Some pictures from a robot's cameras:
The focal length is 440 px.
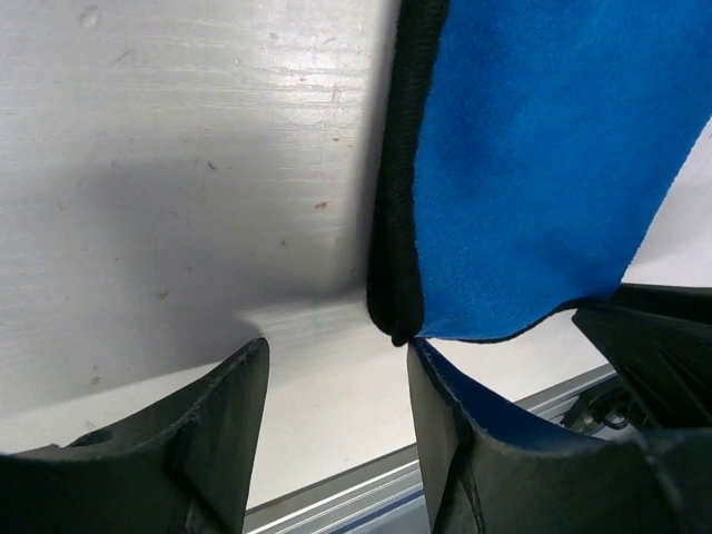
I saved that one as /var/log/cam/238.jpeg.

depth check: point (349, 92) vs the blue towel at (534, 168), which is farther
The blue towel at (534, 168).
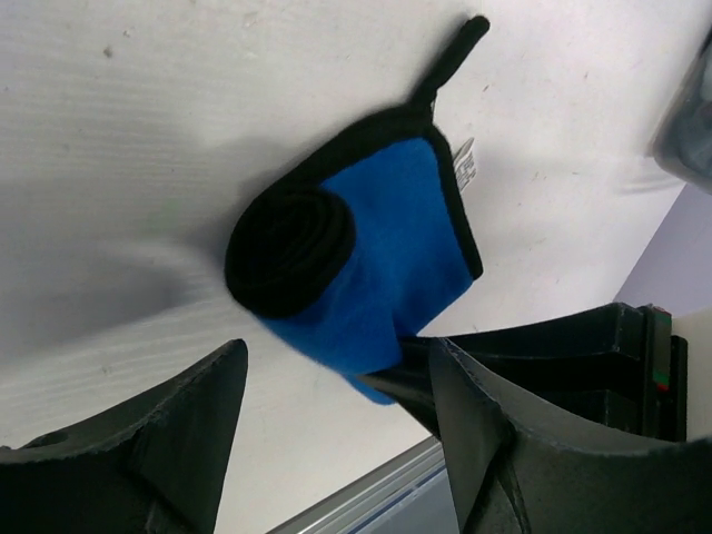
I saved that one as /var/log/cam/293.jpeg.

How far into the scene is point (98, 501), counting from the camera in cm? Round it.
6 cm.
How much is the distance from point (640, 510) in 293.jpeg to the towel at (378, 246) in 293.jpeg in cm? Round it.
15 cm.
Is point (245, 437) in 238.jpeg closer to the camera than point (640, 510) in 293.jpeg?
No.
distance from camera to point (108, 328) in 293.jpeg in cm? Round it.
14 cm.
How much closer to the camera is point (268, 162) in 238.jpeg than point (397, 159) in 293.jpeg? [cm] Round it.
7 cm.
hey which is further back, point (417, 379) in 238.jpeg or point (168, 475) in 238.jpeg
Point (417, 379) in 238.jpeg.
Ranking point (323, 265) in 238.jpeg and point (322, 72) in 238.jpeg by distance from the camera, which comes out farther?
Point (323, 265) in 238.jpeg.
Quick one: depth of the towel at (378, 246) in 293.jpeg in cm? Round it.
19 cm.
